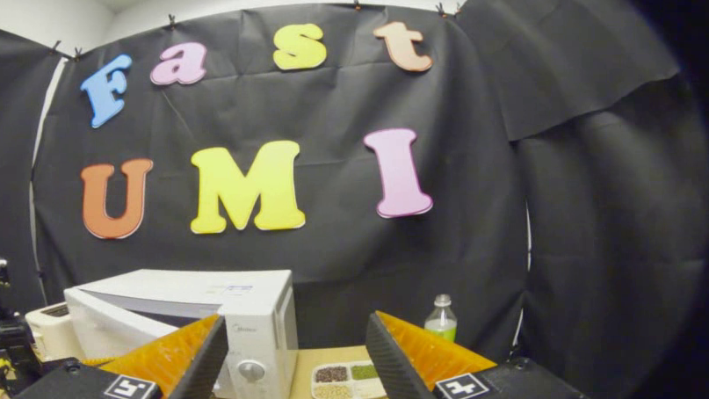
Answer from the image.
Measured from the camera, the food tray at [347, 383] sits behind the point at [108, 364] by 38.9 cm.
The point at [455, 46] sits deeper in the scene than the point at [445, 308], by 49.7 cm.
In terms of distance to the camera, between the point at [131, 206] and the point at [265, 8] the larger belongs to the point at [265, 8].
